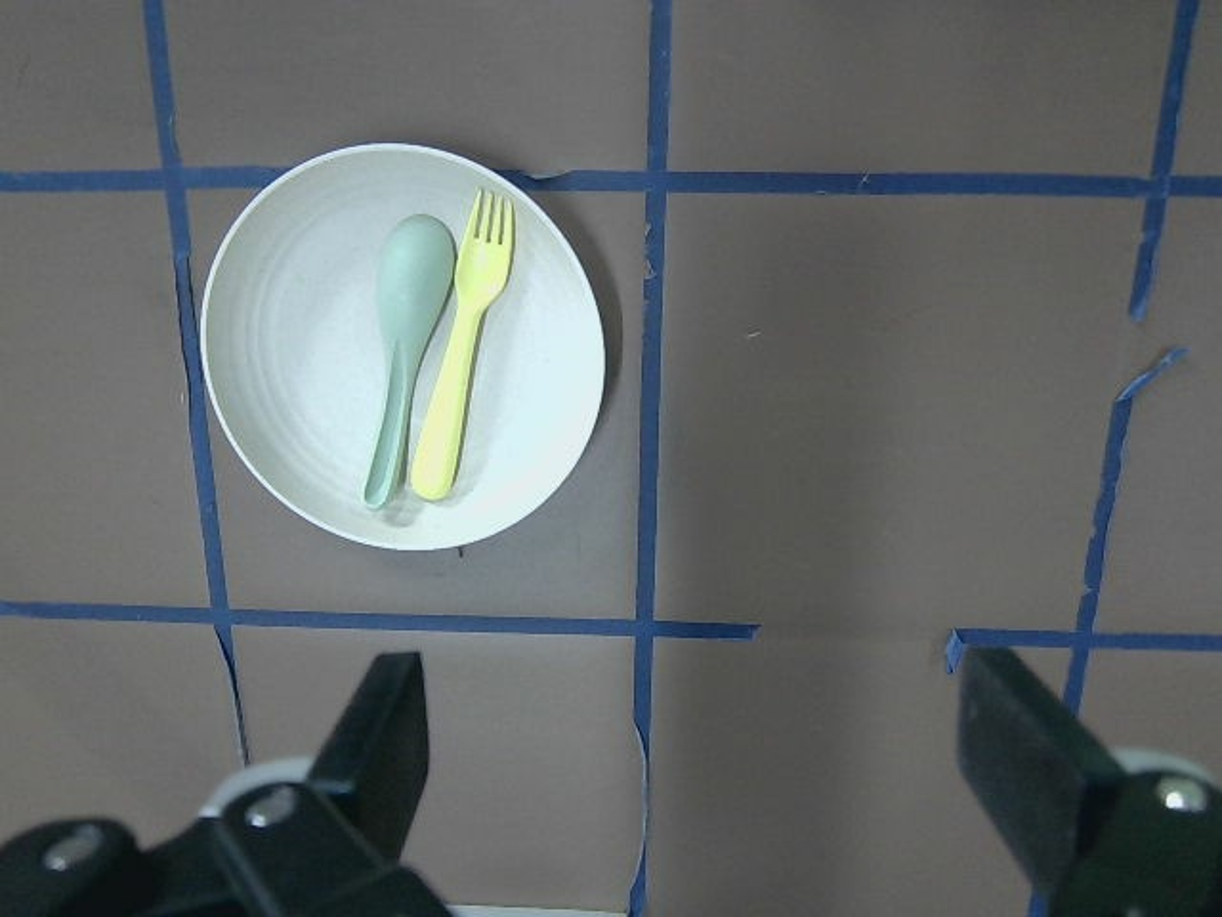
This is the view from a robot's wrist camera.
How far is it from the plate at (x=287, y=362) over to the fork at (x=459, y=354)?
about 3.7 inches
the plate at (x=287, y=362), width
about 7.8 inches
